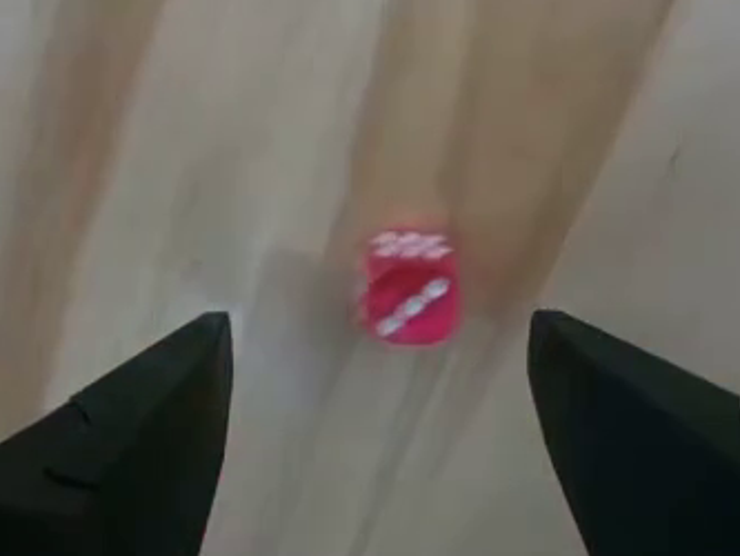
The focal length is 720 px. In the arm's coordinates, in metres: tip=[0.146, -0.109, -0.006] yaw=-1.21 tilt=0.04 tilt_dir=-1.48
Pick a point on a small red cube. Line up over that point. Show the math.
Small red cube: at (414, 285)
Spot straight below the gripper: (383, 326)
Offset right in the image ≈ 0.006 m
Offset up in the image ≈ 0.006 m
Image right, in the arm's axes = (cos(yaw), sin(yaw)) = (cos(-1.21), sin(-1.21)) = (0.353, -0.936)
Image up, in the arm's axes = (-sin(yaw), cos(yaw)) = (0.936, 0.353)
Move = offset right × image right + offset up × image up = 0.006 × (0.353, -0.936) + 0.006 × (0.936, 0.353) = (0.008, -0.003) m
Goal = tip + move = (0.146, -0.109) + (0.008, -0.003) = (0.154, -0.112) m
Distance to move = √(0.008² + (-0.003)²) = 0.009 m
Lined up to begin with (within 0.02 m)? 0.009 < 0.02, so yes
